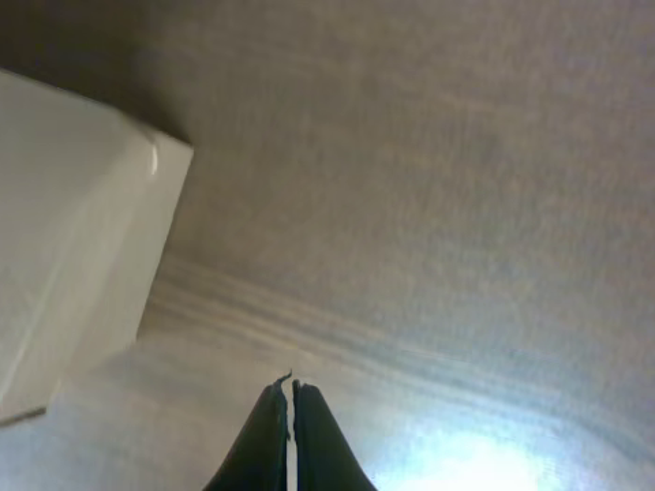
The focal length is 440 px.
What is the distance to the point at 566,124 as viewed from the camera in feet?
0.902

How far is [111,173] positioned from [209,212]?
10.6 centimetres

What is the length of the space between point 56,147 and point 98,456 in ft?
0.748

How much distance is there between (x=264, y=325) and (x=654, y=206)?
0.812 feet

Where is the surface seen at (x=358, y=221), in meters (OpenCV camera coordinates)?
(0.019, -0.015, 0.281)

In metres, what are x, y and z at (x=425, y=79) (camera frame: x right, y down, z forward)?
(0.059, -0.101, 0.275)

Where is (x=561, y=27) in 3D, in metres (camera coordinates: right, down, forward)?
(0.138, -0.129, 0.272)

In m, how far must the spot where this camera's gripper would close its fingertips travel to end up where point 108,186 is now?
0.133

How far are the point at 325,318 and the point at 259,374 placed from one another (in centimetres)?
5.7

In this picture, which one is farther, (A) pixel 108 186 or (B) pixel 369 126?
(B) pixel 369 126

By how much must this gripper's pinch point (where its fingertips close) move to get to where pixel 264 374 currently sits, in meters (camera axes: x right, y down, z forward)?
(-0.034, 0.050, 0.194)

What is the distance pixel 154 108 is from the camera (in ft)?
0.916

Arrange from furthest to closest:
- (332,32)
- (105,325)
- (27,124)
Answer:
(332,32), (105,325), (27,124)

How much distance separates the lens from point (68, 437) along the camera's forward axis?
0.968 feet

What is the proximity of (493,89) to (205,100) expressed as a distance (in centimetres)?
17.8

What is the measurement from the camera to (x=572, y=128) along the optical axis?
0.275m

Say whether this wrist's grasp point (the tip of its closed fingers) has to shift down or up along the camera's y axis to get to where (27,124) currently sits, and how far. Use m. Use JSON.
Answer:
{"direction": "up", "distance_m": 0.085}

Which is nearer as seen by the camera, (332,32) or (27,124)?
(27,124)

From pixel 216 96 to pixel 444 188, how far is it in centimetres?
15.5

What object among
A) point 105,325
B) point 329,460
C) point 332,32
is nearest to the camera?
point 329,460

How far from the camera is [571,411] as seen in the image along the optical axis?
286mm

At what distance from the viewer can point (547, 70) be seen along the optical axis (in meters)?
0.273

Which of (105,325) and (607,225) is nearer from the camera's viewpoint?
(105,325)

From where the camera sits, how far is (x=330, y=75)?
27.6 centimetres

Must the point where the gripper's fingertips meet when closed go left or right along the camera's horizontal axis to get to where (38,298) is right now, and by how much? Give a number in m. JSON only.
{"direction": "left", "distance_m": 0.106}

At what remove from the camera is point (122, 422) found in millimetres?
293

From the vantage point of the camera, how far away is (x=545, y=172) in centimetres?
27.7
